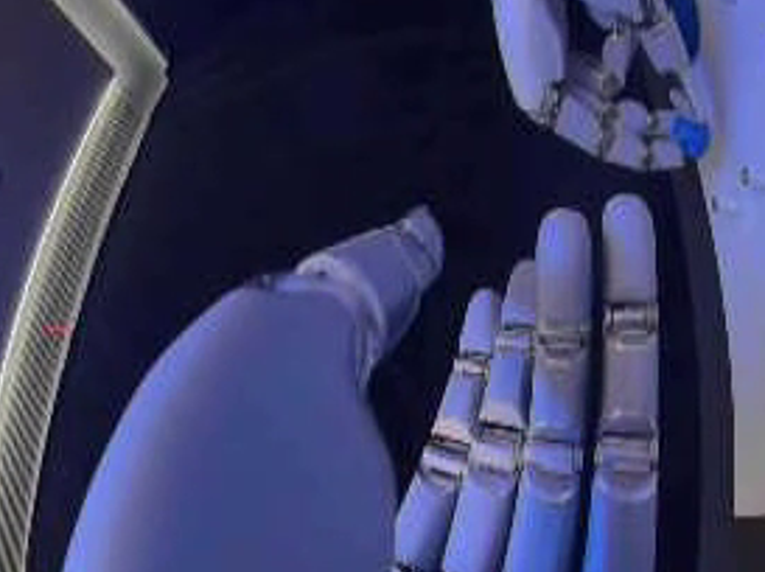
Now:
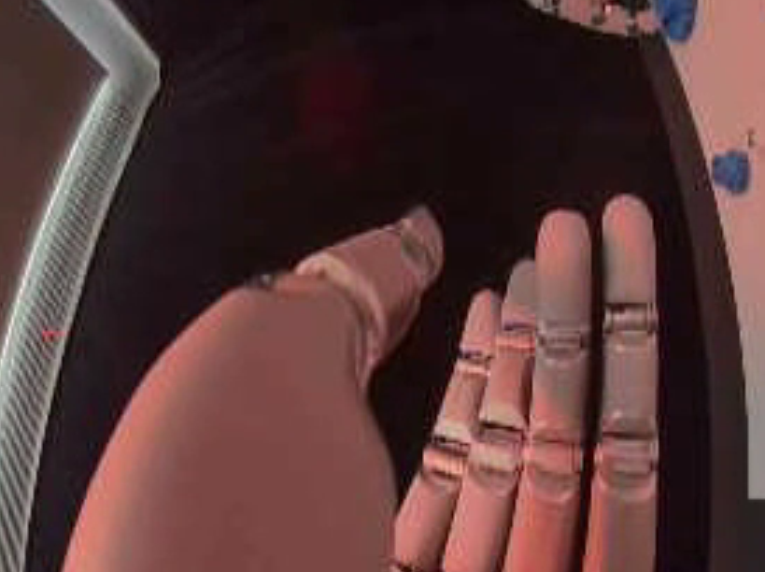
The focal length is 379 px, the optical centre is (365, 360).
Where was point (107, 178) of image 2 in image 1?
[113, 176]
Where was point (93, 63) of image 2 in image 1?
[100, 61]
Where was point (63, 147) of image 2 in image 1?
[68, 144]
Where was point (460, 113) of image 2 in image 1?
[465, 123]
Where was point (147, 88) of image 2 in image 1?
[153, 87]
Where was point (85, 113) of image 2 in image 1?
[92, 112]
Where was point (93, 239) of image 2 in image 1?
[98, 237]
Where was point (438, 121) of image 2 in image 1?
[443, 131]
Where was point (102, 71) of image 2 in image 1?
[109, 69]
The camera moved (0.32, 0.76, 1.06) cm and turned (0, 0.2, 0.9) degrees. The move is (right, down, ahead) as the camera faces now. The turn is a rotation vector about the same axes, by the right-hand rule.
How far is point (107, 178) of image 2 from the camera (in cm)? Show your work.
In image 1: (113, 176)
Lens distortion: too large to triangulate
Depth by eye ≈ 114.2 cm
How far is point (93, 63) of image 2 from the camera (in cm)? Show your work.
In image 1: (100, 61)
Lens distortion: too large to triangulate
Depth by eye ≈ 107.6 cm
